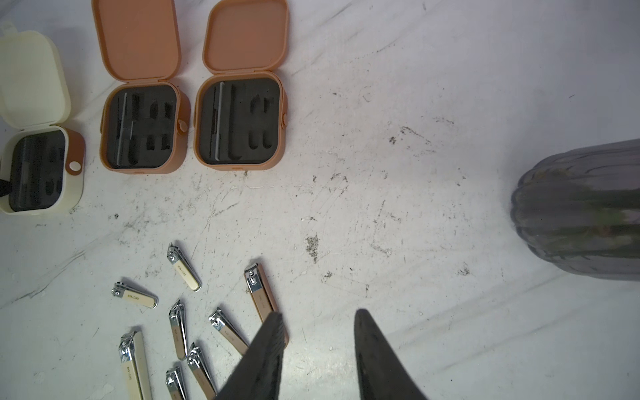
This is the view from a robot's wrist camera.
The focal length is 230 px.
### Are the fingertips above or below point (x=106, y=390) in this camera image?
above

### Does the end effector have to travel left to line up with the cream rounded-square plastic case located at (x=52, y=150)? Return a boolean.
true

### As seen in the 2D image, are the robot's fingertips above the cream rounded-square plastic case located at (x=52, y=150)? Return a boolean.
false

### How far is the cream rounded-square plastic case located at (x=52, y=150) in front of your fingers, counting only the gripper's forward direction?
22.9 cm

